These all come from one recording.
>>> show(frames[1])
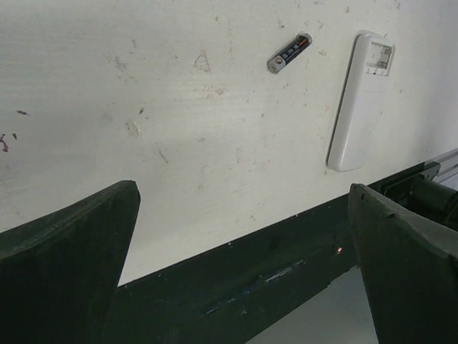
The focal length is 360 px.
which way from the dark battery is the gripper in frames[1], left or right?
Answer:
left
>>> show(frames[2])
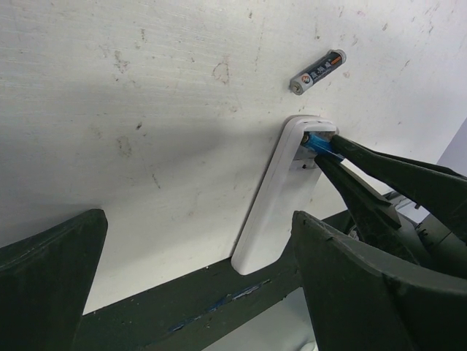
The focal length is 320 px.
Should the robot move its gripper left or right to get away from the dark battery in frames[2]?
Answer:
left
